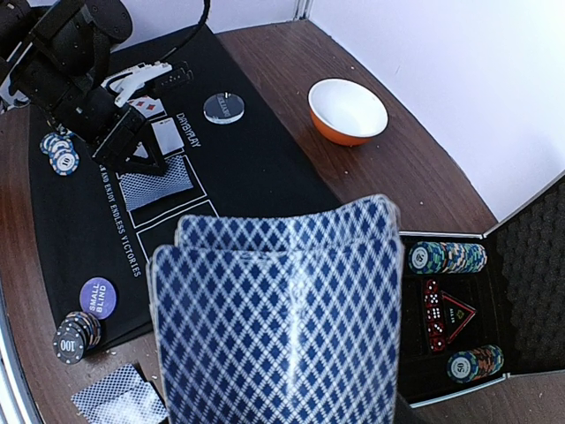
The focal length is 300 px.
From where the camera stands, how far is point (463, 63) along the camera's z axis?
387mm

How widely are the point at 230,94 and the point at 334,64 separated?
0.234 metres

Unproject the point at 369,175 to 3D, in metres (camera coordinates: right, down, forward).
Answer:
(0.119, -0.049, 0.415)

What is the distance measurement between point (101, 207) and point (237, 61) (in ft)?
1.129

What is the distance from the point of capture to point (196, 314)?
0.054 m

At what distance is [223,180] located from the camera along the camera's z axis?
14.22 inches

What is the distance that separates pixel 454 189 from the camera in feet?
1.441

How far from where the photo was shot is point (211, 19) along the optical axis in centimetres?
54.2

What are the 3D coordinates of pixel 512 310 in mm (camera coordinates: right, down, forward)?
(297, 132, 300)

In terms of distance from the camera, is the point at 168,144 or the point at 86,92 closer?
the point at 86,92

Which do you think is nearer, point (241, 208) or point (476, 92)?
point (241, 208)

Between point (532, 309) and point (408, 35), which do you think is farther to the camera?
point (408, 35)

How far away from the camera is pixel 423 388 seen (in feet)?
0.878

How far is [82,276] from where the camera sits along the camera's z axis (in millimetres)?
275

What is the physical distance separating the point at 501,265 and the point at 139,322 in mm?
452

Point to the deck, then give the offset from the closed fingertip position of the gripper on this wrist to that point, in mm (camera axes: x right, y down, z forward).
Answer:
(282, 319), offset (-2, -33, -35)

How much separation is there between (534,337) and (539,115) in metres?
0.305

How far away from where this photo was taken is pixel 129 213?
0.322m
